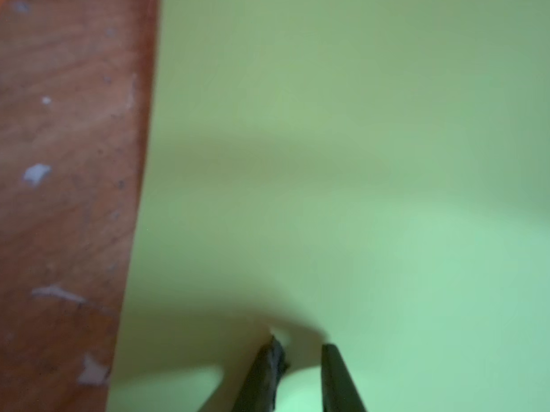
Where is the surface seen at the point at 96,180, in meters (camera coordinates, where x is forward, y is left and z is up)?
(0.075, 0.043, 0.006)

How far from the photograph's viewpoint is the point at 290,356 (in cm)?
9.8

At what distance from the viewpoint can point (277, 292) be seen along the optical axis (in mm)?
95

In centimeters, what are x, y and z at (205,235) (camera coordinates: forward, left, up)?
(8.7, 1.9, -0.8)

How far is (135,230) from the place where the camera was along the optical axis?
3.14 inches

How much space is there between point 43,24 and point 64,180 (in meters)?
0.033

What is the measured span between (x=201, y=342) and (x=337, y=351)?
0.040 m

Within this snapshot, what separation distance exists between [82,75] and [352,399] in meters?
0.097

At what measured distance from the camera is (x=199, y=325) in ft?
0.288

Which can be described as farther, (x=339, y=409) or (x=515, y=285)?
(x=515, y=285)

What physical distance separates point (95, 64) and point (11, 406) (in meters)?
0.074

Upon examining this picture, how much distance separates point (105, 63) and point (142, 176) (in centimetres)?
2.7

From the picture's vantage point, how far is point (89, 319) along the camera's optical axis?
0.076 m

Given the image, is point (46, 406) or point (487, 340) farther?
point (487, 340)

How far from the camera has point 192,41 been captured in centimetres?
8.2

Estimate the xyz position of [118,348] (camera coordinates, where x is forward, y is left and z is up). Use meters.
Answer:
(0.079, 0.039, -0.033)

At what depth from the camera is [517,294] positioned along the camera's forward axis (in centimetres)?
9.6

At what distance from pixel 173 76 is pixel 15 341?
6.8 cm

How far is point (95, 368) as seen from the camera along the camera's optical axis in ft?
0.252

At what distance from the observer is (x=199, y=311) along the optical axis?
8.8 cm

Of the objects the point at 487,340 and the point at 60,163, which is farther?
the point at 487,340
